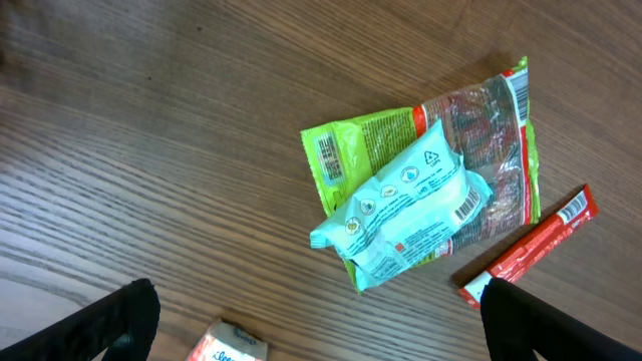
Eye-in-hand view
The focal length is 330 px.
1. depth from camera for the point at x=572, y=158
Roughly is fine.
29 cm
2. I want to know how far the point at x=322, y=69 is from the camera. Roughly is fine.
23 cm
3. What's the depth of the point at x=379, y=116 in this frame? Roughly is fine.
23 cm
